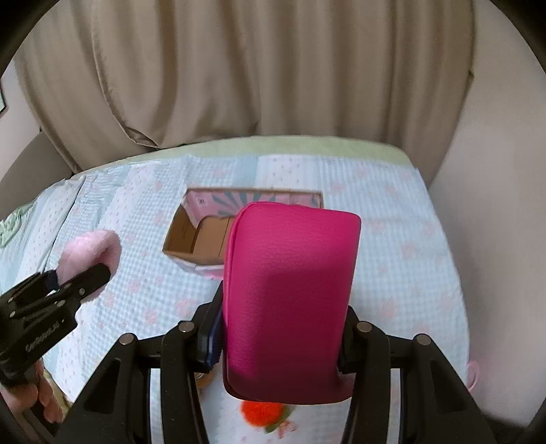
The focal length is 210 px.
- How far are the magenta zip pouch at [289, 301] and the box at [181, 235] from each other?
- Somewhere around 42.6 cm.
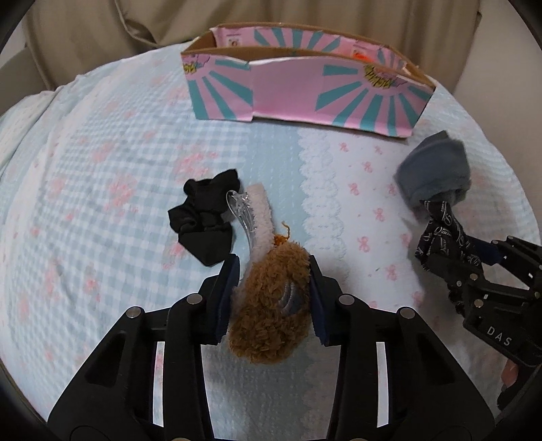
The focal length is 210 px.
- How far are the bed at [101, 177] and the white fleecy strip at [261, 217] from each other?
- Somewhere around 19.8 cm.
